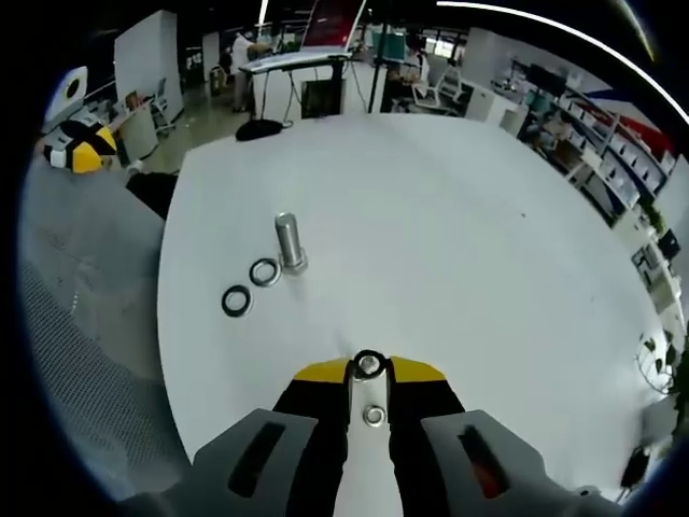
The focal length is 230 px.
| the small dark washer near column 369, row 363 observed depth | 117 millimeters |
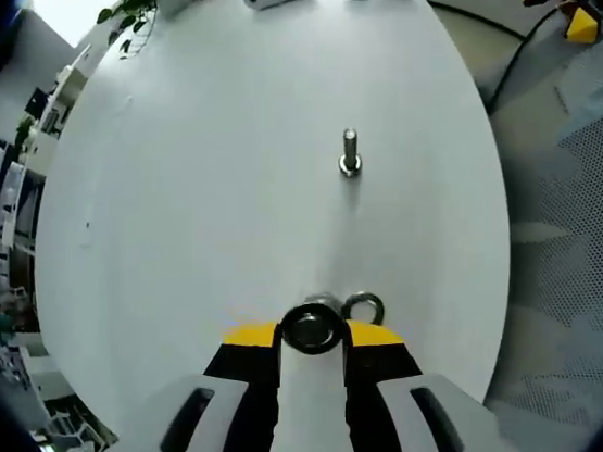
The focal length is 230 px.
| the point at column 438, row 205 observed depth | 178 millimeters |
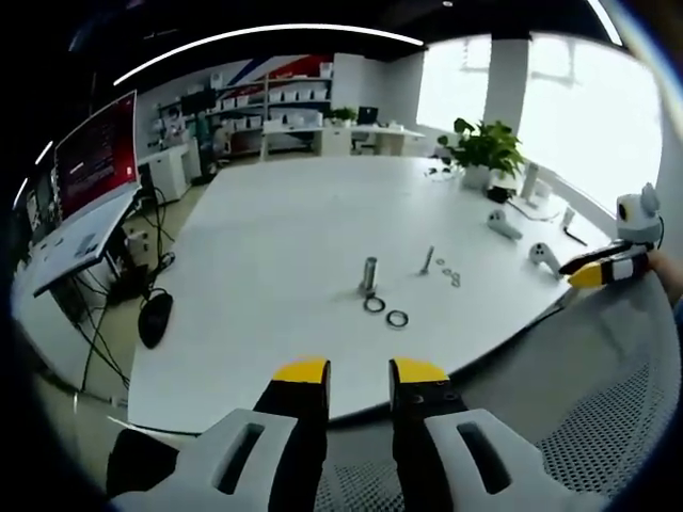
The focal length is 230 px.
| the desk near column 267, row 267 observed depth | 414 millimeters |
